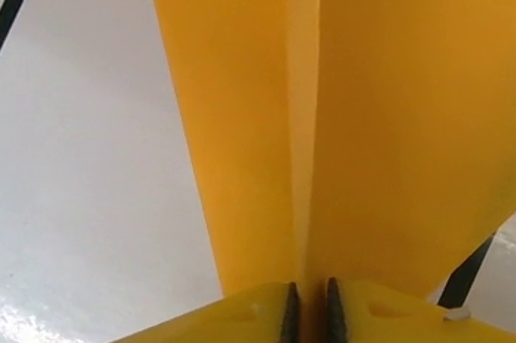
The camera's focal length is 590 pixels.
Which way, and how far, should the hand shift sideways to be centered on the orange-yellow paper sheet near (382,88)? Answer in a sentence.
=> Taken left-right from the claw, the orange-yellow paper sheet near (382,88) is located 11 millimeters right.
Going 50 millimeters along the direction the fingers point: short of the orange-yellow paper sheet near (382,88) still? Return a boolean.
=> false
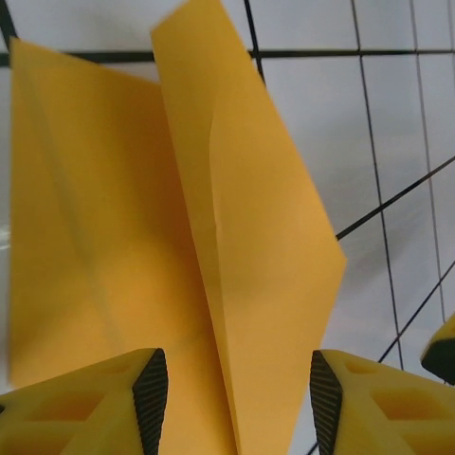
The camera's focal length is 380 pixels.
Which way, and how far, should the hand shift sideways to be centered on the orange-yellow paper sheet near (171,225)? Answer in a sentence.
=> Taken left-right from the claw, the orange-yellow paper sheet near (171,225) is located 24 millimeters left.
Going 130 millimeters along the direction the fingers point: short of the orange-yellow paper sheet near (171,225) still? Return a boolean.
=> false
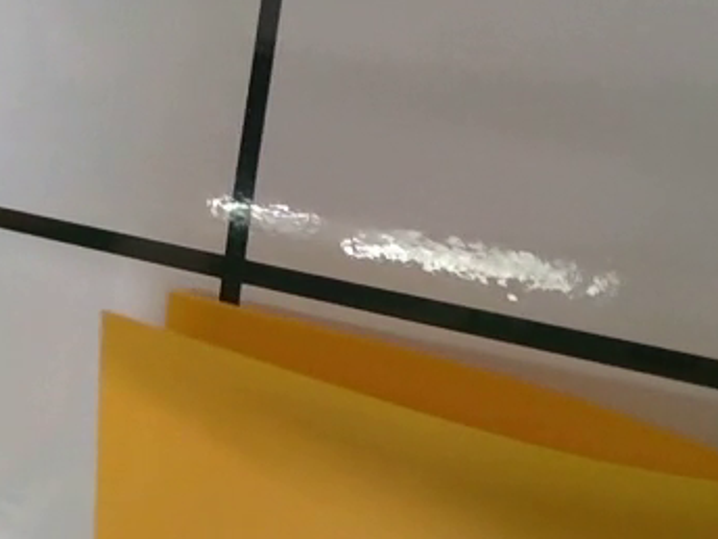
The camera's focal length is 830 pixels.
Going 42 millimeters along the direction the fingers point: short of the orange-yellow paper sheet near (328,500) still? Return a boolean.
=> false
